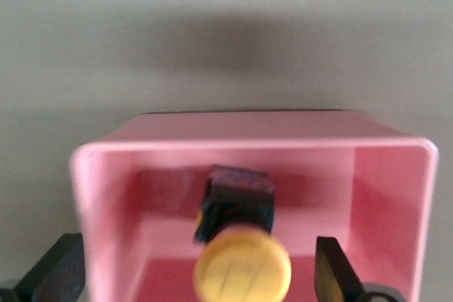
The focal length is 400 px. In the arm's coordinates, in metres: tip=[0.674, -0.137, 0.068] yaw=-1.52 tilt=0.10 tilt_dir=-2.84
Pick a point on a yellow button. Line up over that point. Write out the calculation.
Yellow button: pixel (242, 273)
Spot straight below the gripper: (203, 246)
Gap right in the image ≈ 0.015 m
Gap up in the image ≈ -0.007 m
Image right, in the arm's axes = (cos(yaw), sin(yaw)) = (cos(-1.52), sin(-1.52)) = (0.051, -0.999)
Image up, in the arm's axes = (-sin(yaw), cos(yaw)) = (0.999, 0.051)
Move = gap right × image right + gap up × image up = 0.015 × (0.051, -0.999) + (-0.007) × (0.999, 0.051) = (-0.006, -0.015) m
New position = tip + move = (0.674, -0.137) + (-0.006, -0.015) = (0.668, -0.152) m
Distance to move = √((-0.006)² + (-0.015)²) = 0.016 m
Lined up before moving (within 0.02 m)? 0.016 < 0.02, so yes
